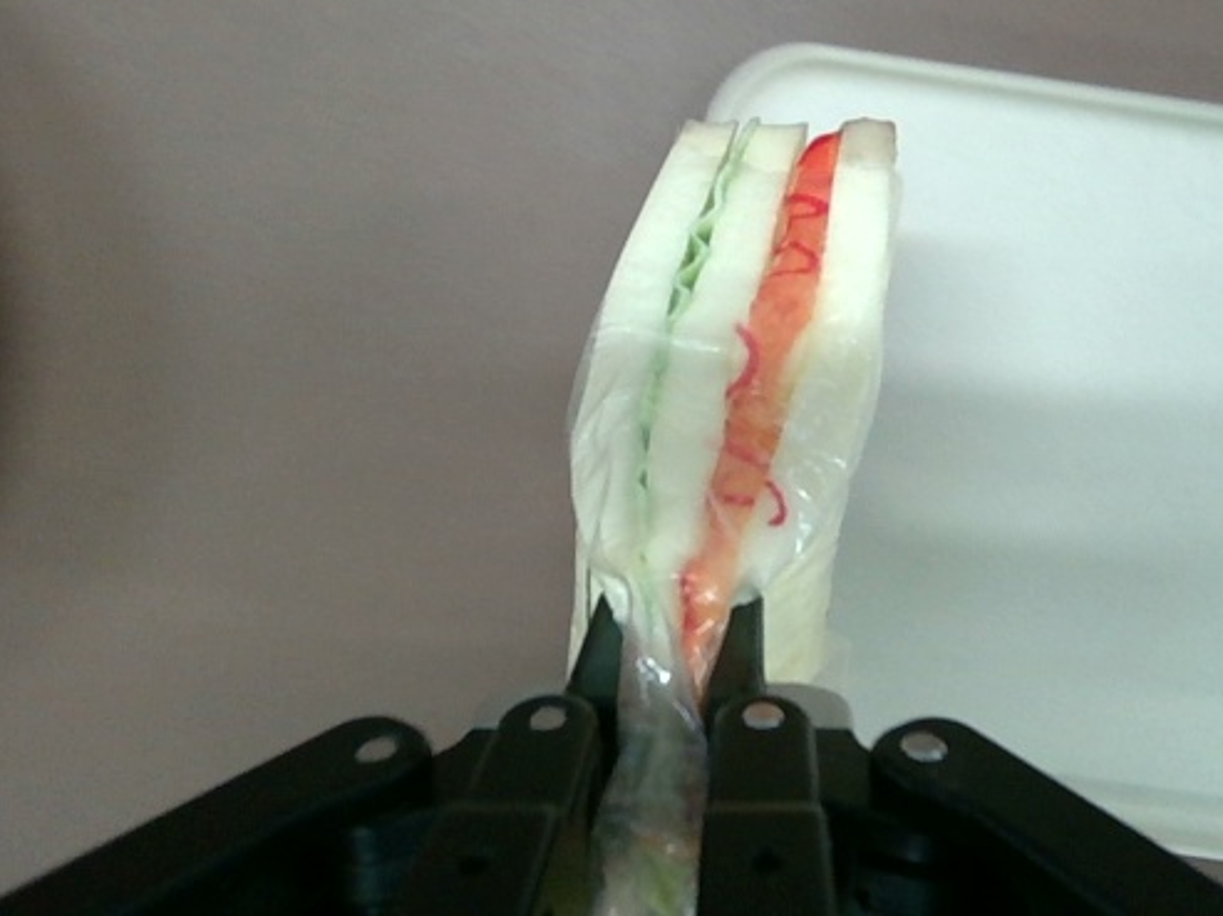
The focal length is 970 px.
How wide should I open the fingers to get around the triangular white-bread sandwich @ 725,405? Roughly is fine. Approx. 5 cm.
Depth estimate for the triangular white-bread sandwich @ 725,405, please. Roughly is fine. Approx. 15 cm.
